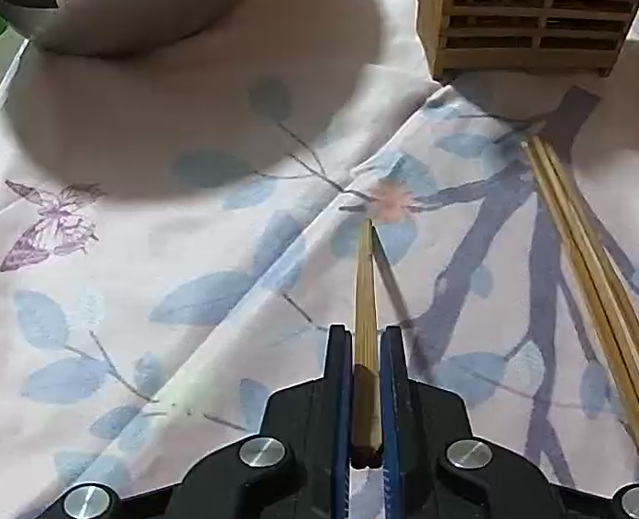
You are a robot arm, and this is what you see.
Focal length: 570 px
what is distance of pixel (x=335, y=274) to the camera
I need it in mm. 287 mm
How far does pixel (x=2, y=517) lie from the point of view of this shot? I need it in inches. 8.5 in
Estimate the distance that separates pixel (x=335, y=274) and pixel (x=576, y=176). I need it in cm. 16.2 cm
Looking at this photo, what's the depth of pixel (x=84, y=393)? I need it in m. 0.254 m
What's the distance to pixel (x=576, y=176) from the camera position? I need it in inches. 12.5 in
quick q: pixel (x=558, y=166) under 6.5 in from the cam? No
